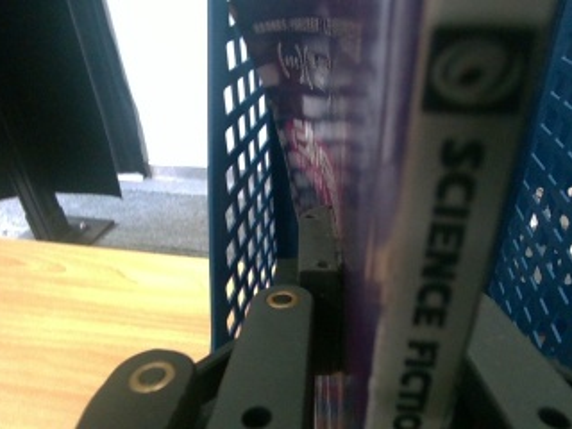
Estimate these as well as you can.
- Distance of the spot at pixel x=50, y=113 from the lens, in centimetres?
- approx. 137.1 cm
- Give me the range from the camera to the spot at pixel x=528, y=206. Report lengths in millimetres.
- approx. 222 mm
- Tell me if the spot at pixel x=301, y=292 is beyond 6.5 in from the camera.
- nope
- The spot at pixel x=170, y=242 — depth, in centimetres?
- approx. 152.4 cm
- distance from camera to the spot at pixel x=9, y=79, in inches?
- approx. 51.3 in
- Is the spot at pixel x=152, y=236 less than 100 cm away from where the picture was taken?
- nope
